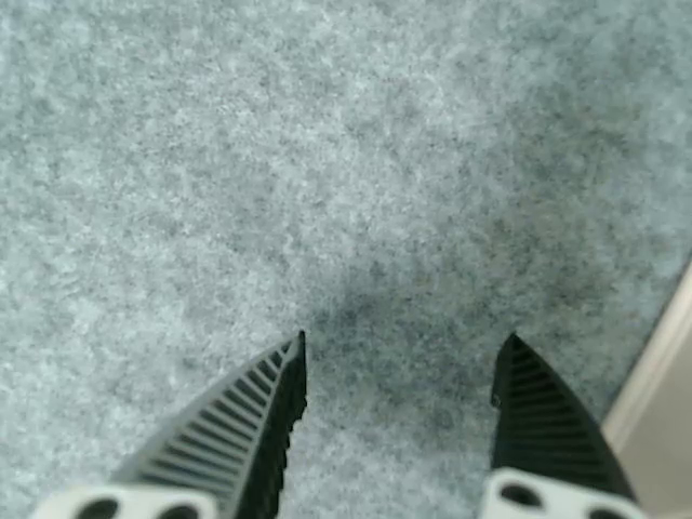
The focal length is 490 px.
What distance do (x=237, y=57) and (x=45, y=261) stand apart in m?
0.080

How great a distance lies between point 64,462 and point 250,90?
133mm

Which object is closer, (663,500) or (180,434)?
(180,434)

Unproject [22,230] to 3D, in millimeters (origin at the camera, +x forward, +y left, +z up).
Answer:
(140, 90, 7)

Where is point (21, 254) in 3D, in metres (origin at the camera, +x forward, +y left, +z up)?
(0.142, 0.091, 0.001)

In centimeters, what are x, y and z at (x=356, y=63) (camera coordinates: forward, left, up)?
(12.7, -0.5, 5.0)

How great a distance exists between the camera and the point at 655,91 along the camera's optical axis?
0.127 m

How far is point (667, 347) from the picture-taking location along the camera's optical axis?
5.43 inches

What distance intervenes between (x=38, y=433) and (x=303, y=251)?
10.5 cm

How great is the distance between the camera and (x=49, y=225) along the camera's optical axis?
0.458ft

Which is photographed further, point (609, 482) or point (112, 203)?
point (112, 203)

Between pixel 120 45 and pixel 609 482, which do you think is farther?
pixel 120 45

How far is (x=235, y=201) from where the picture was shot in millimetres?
137

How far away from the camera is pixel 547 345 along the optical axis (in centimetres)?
14.6

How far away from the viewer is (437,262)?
0.457 ft

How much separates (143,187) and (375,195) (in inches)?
2.55

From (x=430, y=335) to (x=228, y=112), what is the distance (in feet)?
0.279

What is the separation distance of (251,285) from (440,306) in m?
0.055

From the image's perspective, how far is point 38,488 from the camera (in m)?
0.163

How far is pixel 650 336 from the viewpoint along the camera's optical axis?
5.69 inches

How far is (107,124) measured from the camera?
0.132 m
